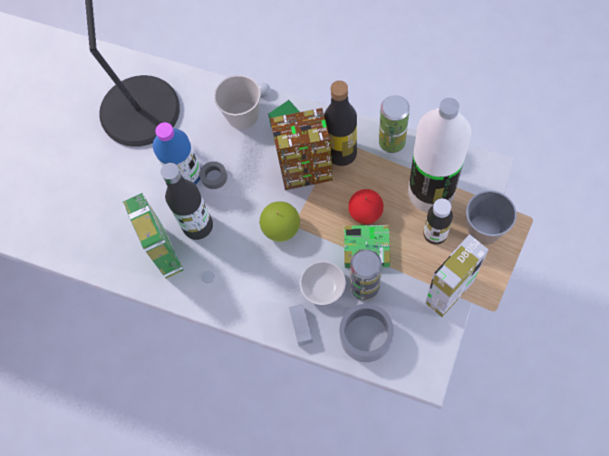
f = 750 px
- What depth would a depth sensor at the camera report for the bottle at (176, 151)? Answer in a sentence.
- Measured from the camera, the bottle at (176, 151) is 1.35 meters away.
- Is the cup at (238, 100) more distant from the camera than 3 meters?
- No
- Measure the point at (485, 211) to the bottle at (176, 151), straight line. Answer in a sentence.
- The bottle at (176, 151) lies at a distance from the point at (485, 211) of about 0.58 meters.
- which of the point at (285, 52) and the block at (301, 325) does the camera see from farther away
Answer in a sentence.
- Depth comparison of the point at (285, 52) and the block at (301, 325): the farther is the point at (285, 52).
